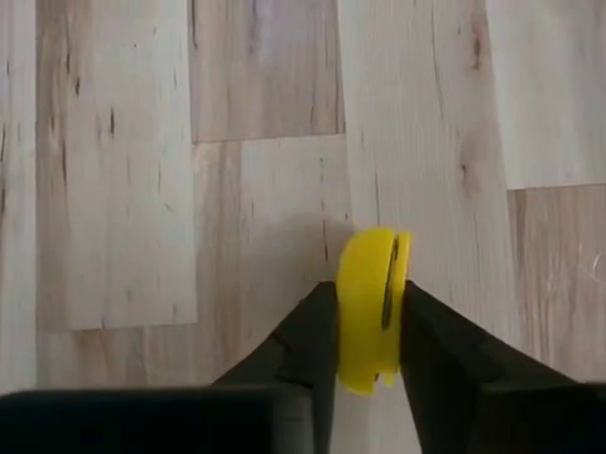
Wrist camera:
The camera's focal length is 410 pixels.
Query: Please estimate how far the small yellow stapler at (364, 284) lies from the surface at (402, 423). Answer in cm. Reply in plain English.
Result: Straight line: 4.4 cm.
Query: How far back from the lens is the surface at (460, 138)? Answer in cm. Reply in plain English.
Result: That's 11.5 cm.
Query: quick q: the small yellow stapler at (364, 284) under 23 cm from the cam?
Result: Yes
